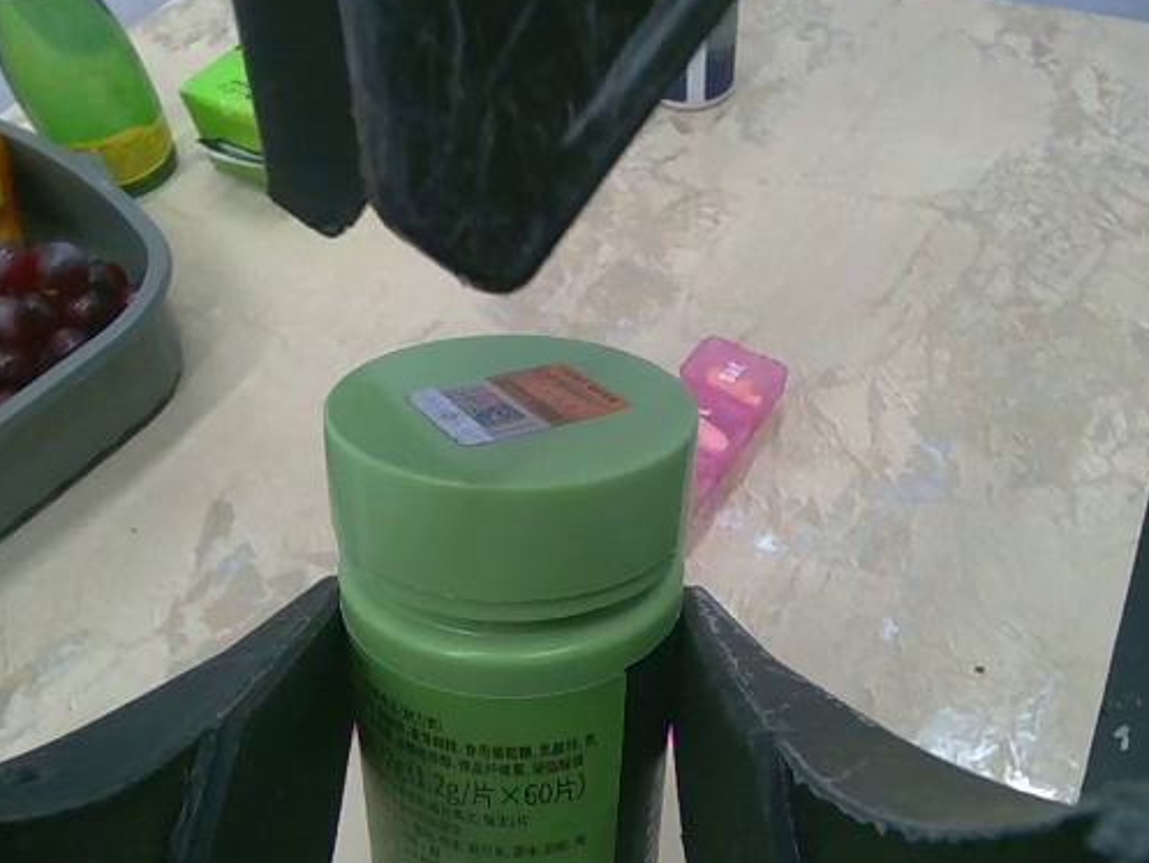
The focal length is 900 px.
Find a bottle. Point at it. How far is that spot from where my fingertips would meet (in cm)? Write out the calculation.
Where the fingertips would meet: pixel (515, 607), depth ~ 14.8 cm
Bottle: pixel (70, 58), depth ~ 46.3 cm
Forward = object depth - fingertip depth = 46.3 - 14.8 = 31.5 cm
Right of the fingertips ~ -24.9 cm
Down from the fingertips ~ -23.2 cm
Straight-line distance = sqrt(forward**2 + right**2 + down**2) = sqrt(31.5**2 + (-24.9)**2 + (-23.2)**2) = 46.4 cm
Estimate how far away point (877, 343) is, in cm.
40.5
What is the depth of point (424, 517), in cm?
10.2
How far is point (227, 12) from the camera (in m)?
0.654
